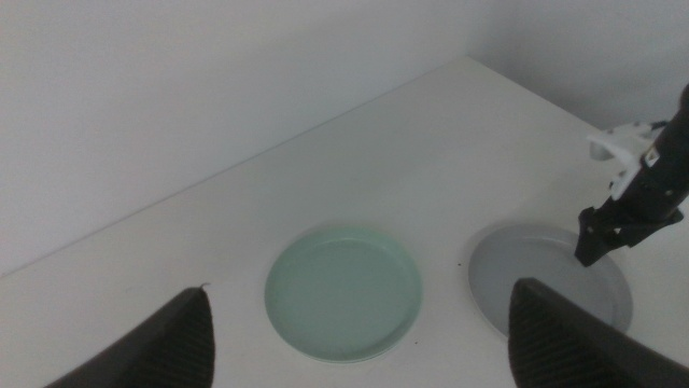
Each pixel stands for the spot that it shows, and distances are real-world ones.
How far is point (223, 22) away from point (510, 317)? Roughly 57.5 cm.
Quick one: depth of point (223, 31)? Point (223, 31) sits about 60.9 cm away.
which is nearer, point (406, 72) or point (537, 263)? Should be point (537, 263).
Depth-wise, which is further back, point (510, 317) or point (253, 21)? It's point (253, 21).
